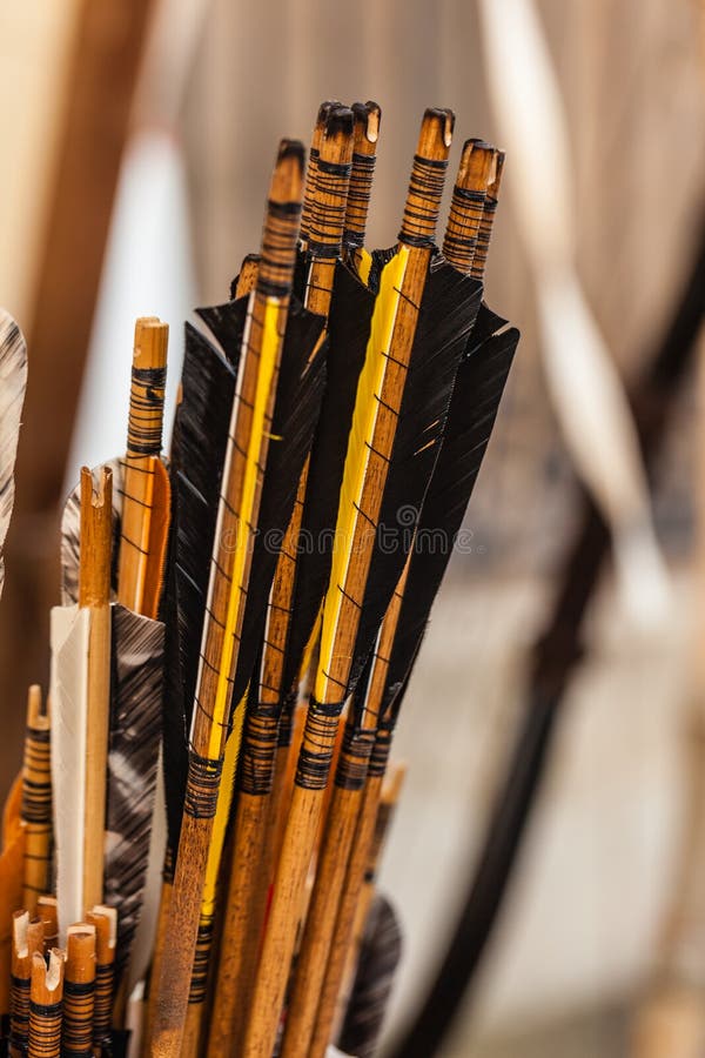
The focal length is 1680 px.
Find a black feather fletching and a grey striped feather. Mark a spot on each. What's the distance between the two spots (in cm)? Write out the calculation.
Black feather fletching: pixel (202, 504), depth ≈ 41.7 cm
Grey striped feather: pixel (132, 765), depth ≈ 45.6 cm
Gap across the image ≈ 7.4 cm
Depth gap = 45.6 - 41.7 = 3.9 cm
Straight-line distance = √(gap across the image² + depth gap²) = √(7.4² + 3.9²) = 8.4 cm
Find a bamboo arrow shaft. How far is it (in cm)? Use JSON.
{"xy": [96, 668], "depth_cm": 44.2}
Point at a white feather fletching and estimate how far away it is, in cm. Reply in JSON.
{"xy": [69, 755], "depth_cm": 45.2}
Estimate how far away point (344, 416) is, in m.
0.42
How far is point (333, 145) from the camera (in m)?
0.39
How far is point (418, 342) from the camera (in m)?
0.41
